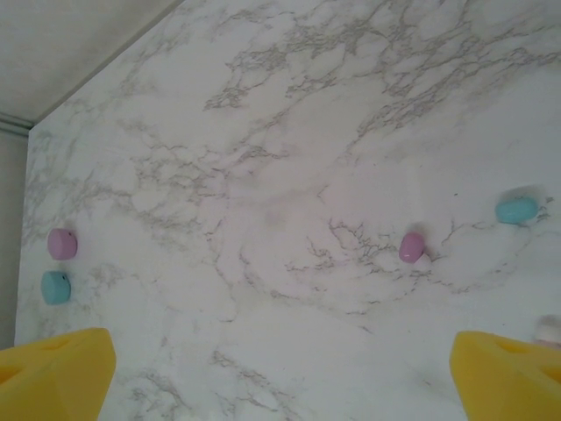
If this photo were flipped horizontally, left to right, would the purple earbud at pixel (411,247) be on the left or right side of the teal earbud at pixel (517,209)?
Answer: right
Turn the picture a full 360 degrees. Is the teal earbud at pixel (517,209) now to the left or right of the purple earbud at pixel (411,247)?
Answer: right
